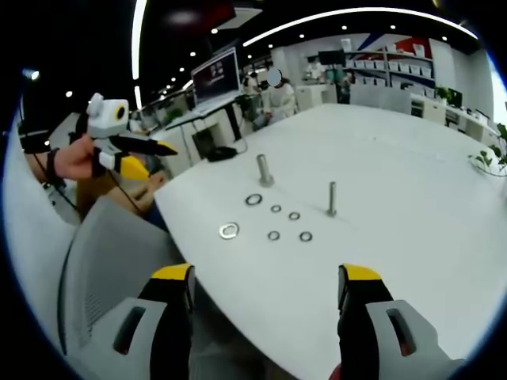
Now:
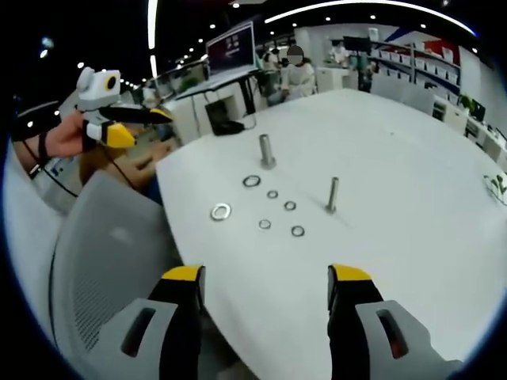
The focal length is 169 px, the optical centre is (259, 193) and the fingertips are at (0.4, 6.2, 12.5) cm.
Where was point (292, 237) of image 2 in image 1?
[301, 243]
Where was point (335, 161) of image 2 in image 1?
[329, 171]
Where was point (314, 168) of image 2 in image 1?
[310, 179]
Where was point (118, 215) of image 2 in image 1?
[127, 239]
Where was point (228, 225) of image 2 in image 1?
[238, 241]
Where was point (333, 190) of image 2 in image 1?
[332, 194]
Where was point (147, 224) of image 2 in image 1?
[156, 249]
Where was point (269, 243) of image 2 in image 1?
[279, 252]
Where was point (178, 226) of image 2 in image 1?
[188, 248]
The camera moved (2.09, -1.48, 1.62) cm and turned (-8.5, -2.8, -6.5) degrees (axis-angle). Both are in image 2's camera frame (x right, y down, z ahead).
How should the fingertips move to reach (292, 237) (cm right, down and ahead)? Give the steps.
Match in image 1: (301, 243)
Lens distortion: too large to triangulate
Estimated depth ≈ 21.3 cm
Right of the camera ≈ 4.4 cm
Down from the camera ≈ 5.8 cm
From the fingertips = (right, down, depth) − fingertips = (4.4, 5.8, 21.3) − (0.4, 6.2, 12.5) = (4.0, -0.4, 8.8) cm
Between the fingers? no
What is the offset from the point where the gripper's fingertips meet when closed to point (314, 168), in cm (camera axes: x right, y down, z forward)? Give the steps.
Match in image 1: (310, 179)
Lens distortion: small
Without the rotation = (310, 179) rotated by (8.5, 2.8, 6.5) degrees = (323, 159)
Shift in x = 323 − 314 = 9 px, too small to triangulate
Estimated depth ≈ 30.8 cm
Right of the camera ≈ 10.4 cm
Down from the camera ≈ -4.8 cm
From the fingertips = (right, down, depth) − fingertips = (10.4, -4.8, 30.8) − (0.4, 6.2, 12.5) = (10.0, -11.0, 18.3) cm
Between the fingers? no
